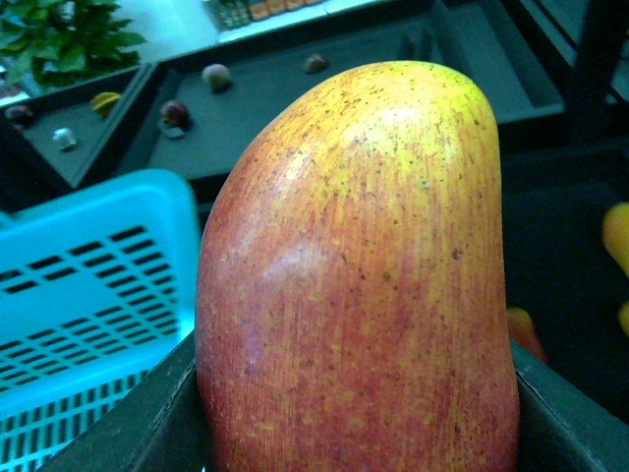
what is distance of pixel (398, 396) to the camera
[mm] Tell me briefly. Its depth is about 58 mm.
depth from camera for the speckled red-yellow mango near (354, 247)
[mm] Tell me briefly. Maybe 59 mm.
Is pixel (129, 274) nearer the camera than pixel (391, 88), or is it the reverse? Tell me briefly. Pixel (391, 88), by the look of it.
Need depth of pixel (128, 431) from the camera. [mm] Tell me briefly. Roughly 61 mm from the viewpoint.
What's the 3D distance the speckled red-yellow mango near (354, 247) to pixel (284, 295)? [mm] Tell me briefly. roughly 13 mm
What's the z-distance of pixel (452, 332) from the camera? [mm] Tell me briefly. It's 60 mm away.
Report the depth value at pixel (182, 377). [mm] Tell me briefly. 72 mm, roughly.
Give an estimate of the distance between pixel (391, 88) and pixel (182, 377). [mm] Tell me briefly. Just about 65 mm.
